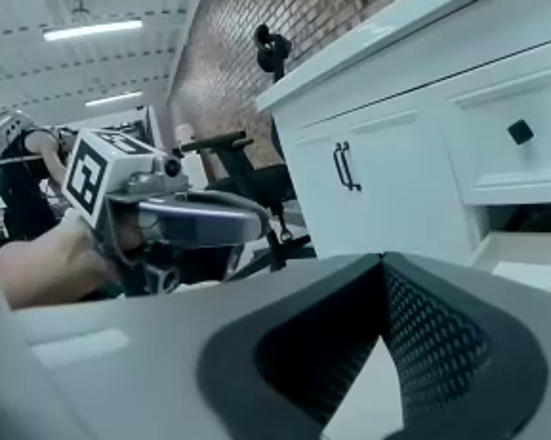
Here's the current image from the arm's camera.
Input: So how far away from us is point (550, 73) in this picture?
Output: 8.1 in.
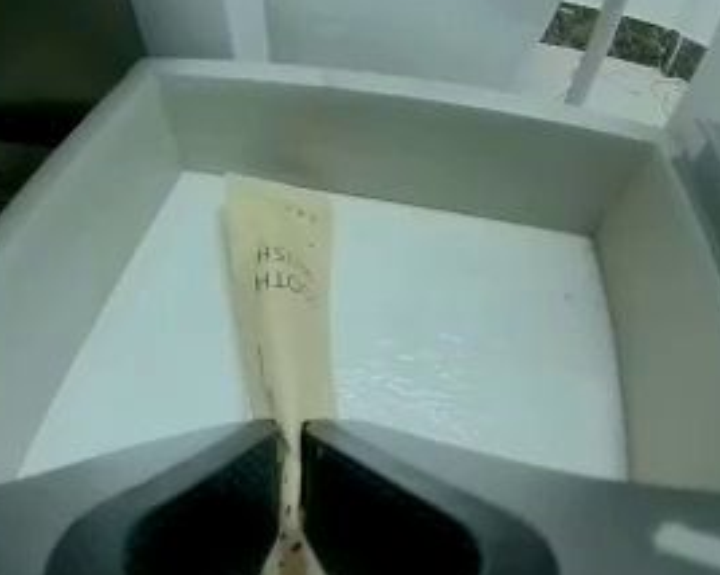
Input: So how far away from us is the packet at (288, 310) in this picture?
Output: 5.9 in.
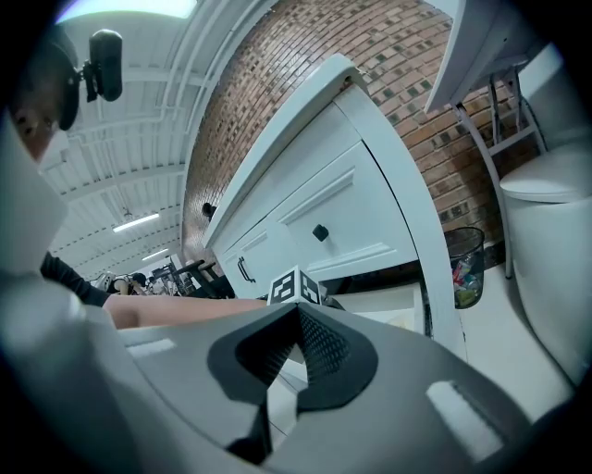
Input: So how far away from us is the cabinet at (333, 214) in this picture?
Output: 10.5 in.
